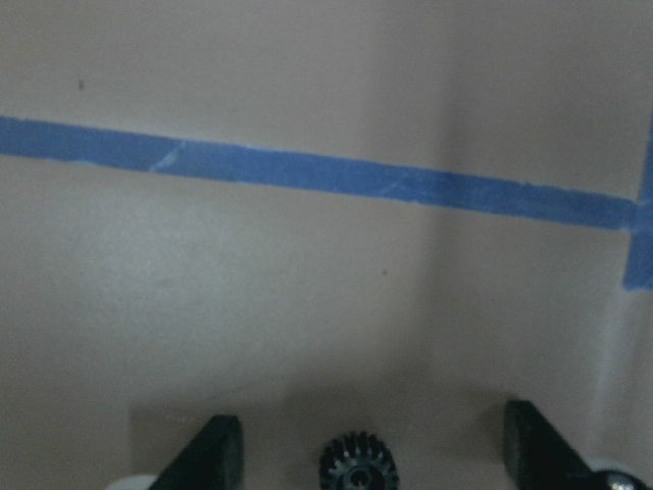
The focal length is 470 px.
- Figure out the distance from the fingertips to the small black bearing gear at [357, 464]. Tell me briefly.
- About 2.8 centimetres straight-line.
